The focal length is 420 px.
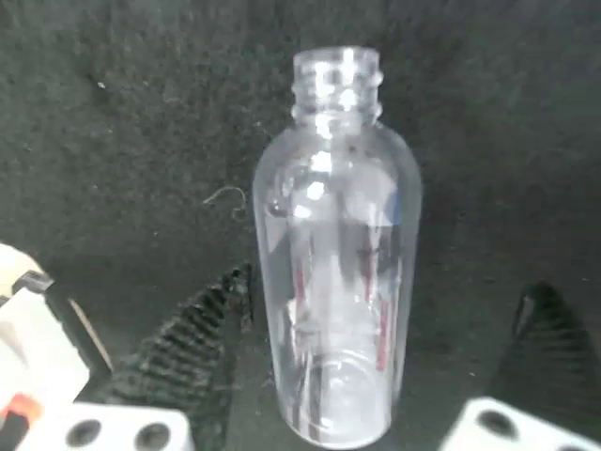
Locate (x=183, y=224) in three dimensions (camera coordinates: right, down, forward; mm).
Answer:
(-43, -1, 147)

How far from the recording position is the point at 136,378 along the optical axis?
11.2 centimetres

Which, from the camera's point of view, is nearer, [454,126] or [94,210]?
[454,126]

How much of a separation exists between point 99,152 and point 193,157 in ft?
0.111

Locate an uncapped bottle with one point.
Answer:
[338,282]

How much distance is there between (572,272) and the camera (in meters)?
0.123

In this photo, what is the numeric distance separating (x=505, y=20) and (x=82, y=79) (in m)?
0.117

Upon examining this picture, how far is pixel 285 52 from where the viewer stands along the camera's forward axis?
111 millimetres

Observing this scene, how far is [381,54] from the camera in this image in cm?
10.6

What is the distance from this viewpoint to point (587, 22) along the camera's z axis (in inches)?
3.66

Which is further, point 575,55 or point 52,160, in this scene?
point 52,160

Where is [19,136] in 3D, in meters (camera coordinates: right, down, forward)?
(-0.097, -0.030, 0.143)

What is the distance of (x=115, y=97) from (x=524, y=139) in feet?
0.381

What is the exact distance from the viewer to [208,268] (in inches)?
6.09

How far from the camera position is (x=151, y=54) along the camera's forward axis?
12.0 centimetres

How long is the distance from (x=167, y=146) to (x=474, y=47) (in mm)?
91

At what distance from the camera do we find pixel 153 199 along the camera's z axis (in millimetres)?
144

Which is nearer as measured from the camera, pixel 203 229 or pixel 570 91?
pixel 570 91
